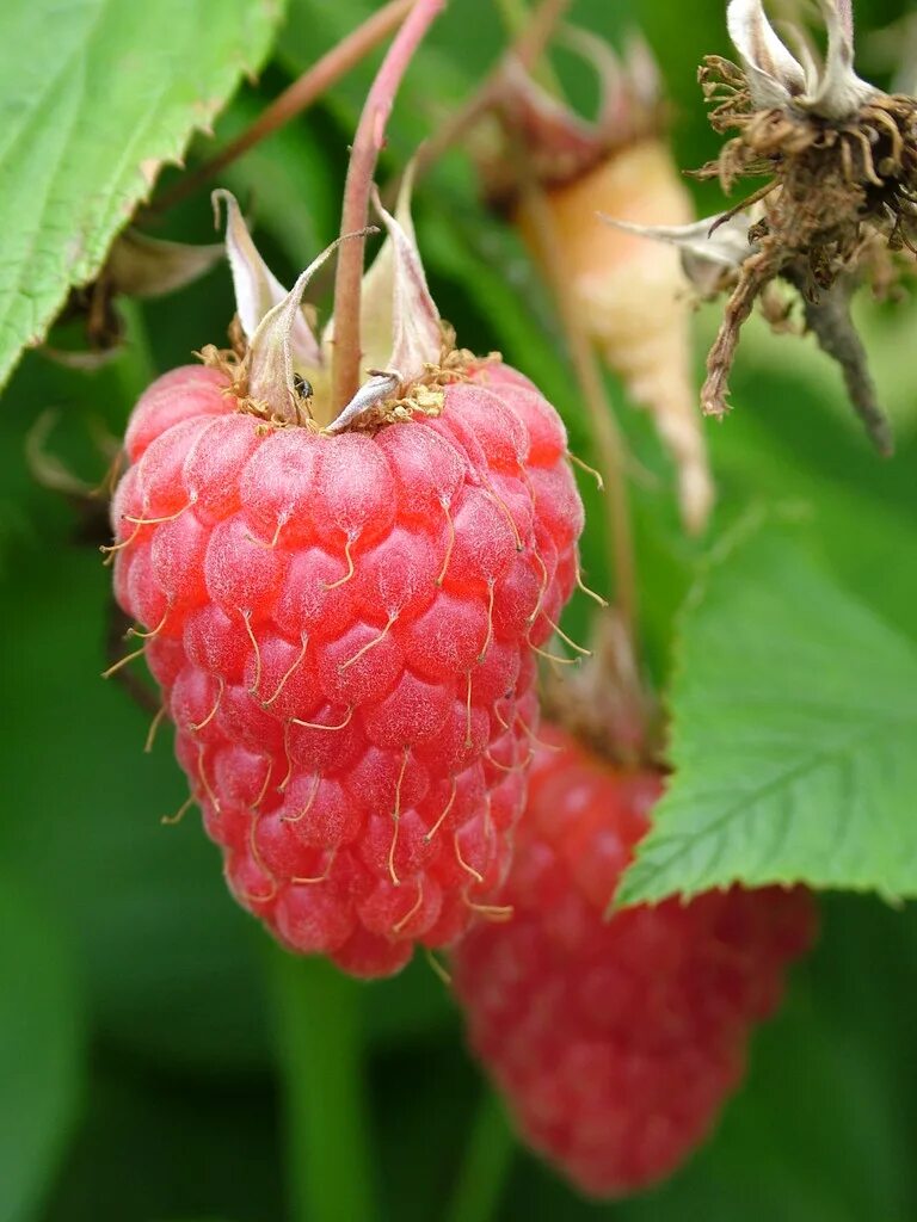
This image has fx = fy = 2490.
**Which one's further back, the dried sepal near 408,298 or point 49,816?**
point 49,816

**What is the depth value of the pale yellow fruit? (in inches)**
roughly 5.7 inches

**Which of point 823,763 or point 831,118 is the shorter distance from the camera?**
point 831,118

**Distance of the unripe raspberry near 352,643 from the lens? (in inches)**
roughly 4.1 inches

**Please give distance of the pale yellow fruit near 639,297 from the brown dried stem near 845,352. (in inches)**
roughly 1.2 inches

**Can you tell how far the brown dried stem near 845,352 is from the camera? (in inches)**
roughly 4.6 inches

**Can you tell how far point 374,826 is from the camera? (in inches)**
roughly 4.3 inches

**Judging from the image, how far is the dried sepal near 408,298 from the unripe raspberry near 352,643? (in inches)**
roughly 0.6 inches

